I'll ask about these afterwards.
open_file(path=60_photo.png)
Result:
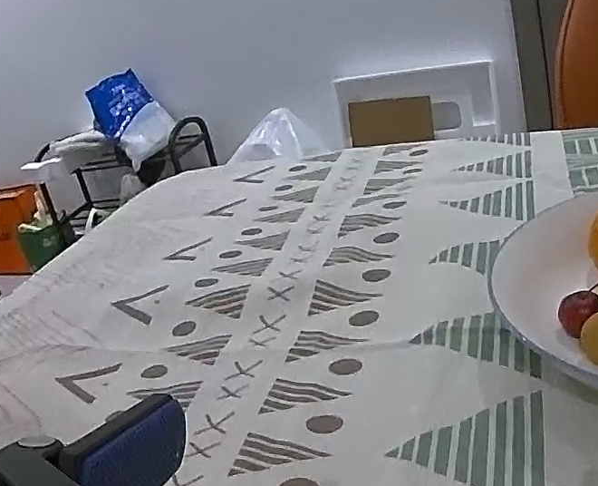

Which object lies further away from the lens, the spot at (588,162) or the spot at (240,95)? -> spot at (240,95)
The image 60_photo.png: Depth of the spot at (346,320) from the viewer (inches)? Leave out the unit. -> 16.5
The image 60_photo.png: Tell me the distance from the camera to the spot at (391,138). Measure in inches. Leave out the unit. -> 76.4
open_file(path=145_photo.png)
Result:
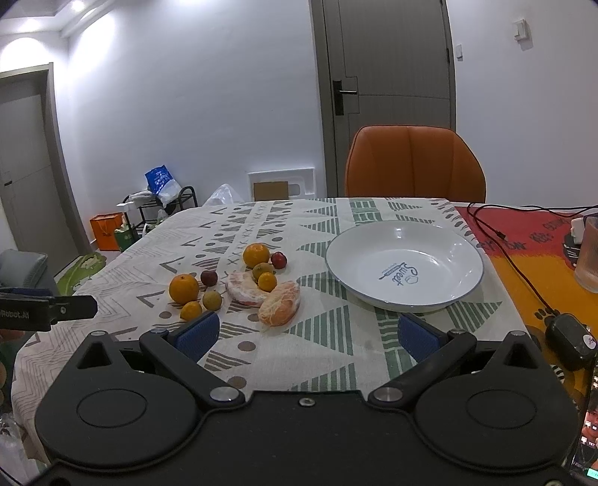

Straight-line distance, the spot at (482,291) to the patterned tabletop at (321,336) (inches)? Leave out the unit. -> 8.5
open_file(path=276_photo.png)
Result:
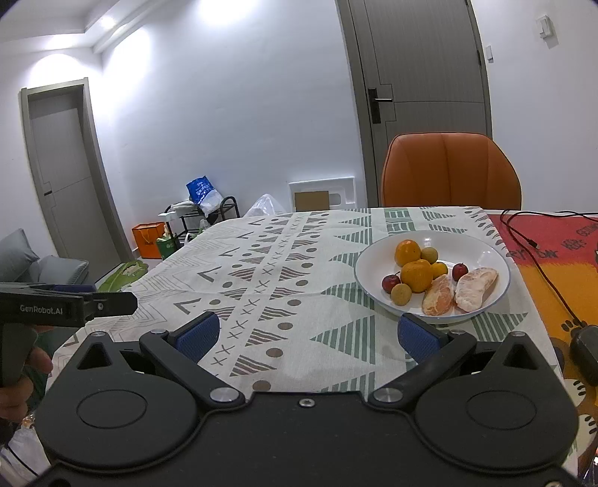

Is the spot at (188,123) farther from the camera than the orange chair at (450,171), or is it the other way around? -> spot at (188,123)
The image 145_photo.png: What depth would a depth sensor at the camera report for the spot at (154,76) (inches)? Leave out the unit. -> 62.9
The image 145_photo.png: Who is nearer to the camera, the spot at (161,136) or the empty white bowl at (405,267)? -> empty white bowl at (405,267)
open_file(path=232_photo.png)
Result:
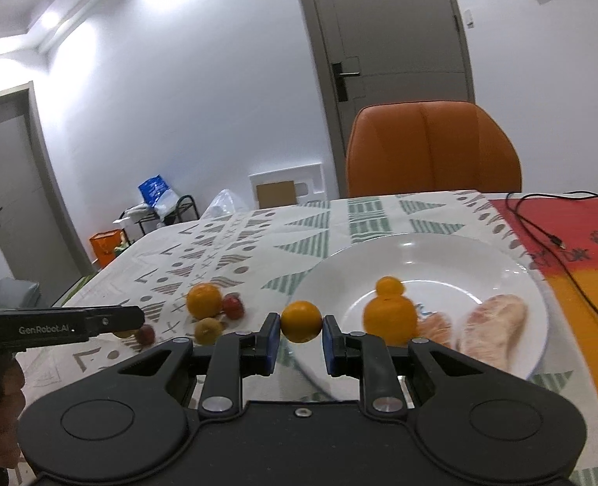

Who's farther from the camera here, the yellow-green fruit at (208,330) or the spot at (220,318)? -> spot at (220,318)
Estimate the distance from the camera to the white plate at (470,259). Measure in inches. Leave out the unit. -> 9.7
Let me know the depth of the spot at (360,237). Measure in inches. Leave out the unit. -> 14.8
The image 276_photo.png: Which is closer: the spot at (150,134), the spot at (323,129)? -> spot at (323,129)
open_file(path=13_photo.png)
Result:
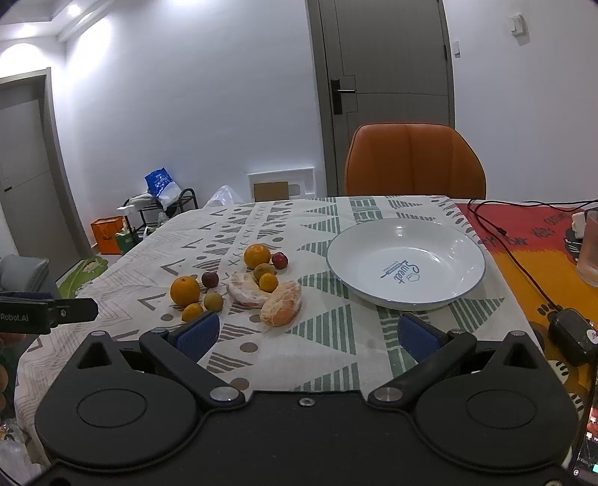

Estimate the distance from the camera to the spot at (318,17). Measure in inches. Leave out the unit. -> 52.7
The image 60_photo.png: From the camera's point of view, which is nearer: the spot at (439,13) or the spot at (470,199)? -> spot at (470,199)
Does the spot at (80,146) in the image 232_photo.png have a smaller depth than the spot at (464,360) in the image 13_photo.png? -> no
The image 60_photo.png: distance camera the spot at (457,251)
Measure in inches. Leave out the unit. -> 17.6
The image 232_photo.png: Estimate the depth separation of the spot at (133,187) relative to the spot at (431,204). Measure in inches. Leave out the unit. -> 62.6
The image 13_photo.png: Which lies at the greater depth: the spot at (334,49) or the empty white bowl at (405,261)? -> spot at (334,49)
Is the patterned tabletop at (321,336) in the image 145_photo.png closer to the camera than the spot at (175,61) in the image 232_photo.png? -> yes
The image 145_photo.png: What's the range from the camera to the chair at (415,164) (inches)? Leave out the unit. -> 33.7
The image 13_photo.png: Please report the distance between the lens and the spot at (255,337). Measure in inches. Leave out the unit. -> 11.5
